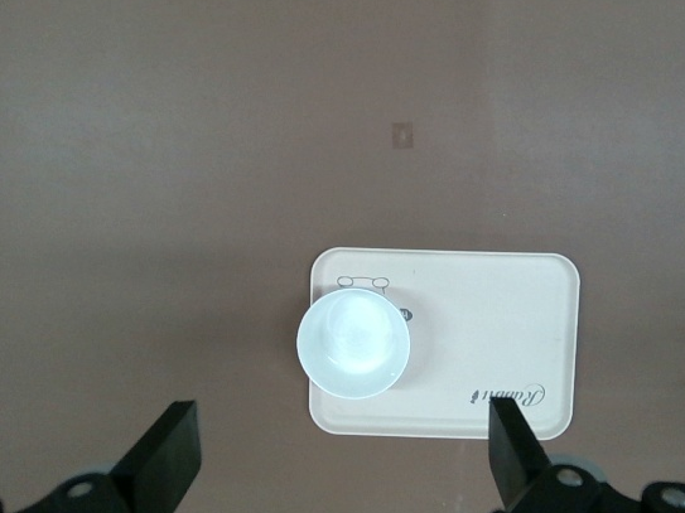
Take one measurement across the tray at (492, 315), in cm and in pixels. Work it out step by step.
Physical size ≈ 21.9 cm
Edge pixels: (440, 436), (445, 251)
Size in the image = √((445 - 440)² + (436 - 251)²) = 185 px
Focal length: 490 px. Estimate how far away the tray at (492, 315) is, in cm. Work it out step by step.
Depth = focal length · physical size / size in the image = 490 · 21.9 / 185 = 58.0 cm
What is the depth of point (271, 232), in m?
0.565
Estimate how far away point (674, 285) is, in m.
0.560
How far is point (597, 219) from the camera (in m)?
0.557
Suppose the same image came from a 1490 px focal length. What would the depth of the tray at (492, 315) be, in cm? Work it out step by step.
Depth = focal length · physical size / size in the image = 1490 · 21.9 / 185 = 176.4 cm
